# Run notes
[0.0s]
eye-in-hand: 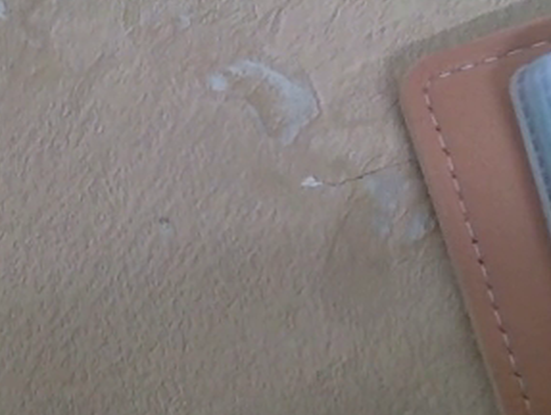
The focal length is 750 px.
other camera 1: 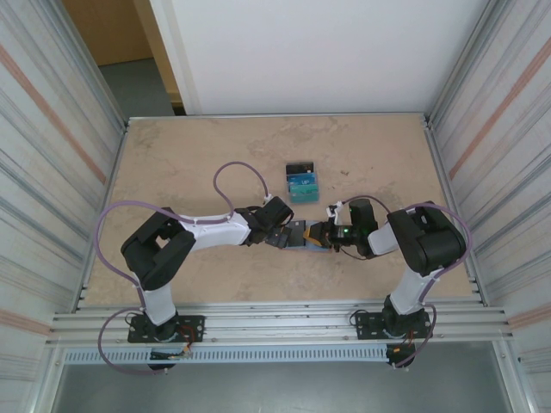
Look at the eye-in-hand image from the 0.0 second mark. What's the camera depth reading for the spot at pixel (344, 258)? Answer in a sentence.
The depth is 10.3 centimetres.
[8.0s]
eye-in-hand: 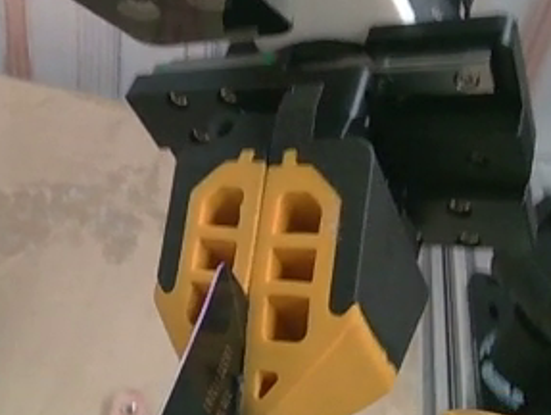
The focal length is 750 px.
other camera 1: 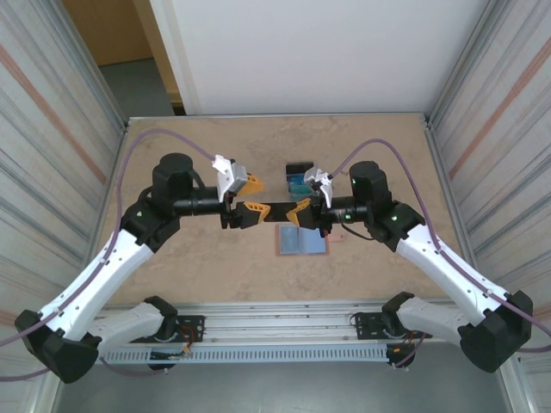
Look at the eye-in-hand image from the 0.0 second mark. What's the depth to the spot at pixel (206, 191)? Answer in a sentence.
I'd estimate 10.3 centimetres.
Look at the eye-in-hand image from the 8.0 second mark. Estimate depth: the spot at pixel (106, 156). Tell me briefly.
About 68.1 centimetres.
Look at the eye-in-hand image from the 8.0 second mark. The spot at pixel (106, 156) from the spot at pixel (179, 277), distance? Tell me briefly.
About 52.1 centimetres.
